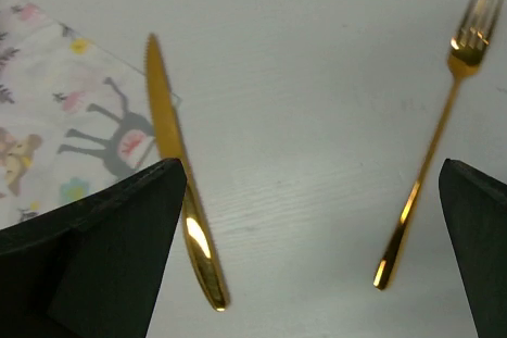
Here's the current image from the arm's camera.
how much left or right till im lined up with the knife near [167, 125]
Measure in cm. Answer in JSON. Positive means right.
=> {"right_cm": -10.9}
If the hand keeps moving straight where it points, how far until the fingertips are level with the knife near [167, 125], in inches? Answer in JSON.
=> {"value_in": 4.8}
